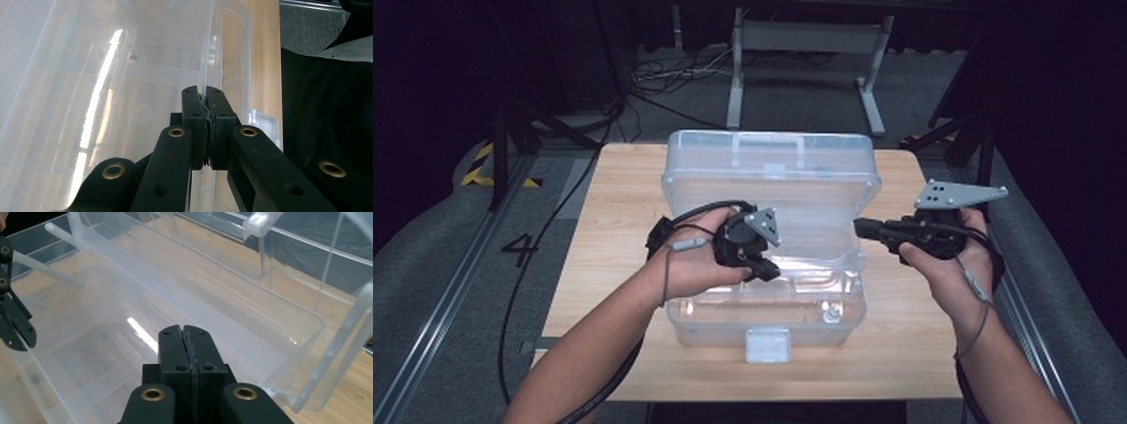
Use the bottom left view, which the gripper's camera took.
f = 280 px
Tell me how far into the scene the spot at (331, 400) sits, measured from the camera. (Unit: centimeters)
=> 35.4 cm
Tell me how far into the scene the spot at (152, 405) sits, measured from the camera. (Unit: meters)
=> 0.065 m
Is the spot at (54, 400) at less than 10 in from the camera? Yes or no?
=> no
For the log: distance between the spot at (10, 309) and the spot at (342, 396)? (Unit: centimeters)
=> 37.5 cm
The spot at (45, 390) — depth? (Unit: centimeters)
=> 34.3 cm
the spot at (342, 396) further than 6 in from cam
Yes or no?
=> yes
